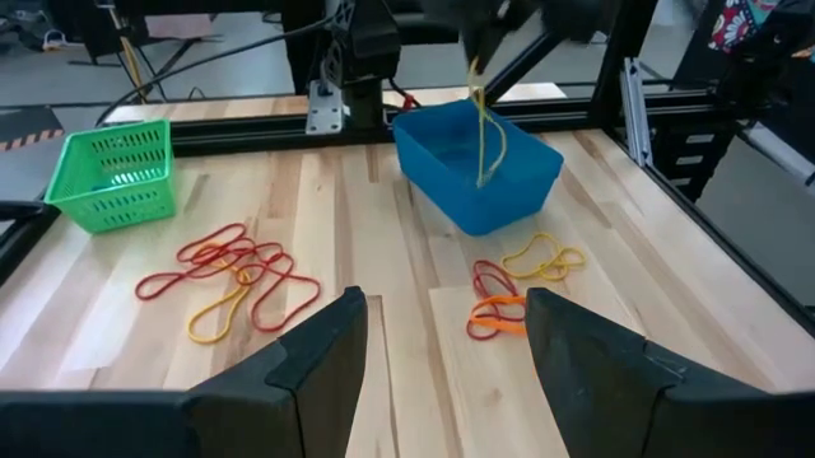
Input: Distance, please: fingertips to the green basket @ (111, 190).
Output: ~17.3 inches
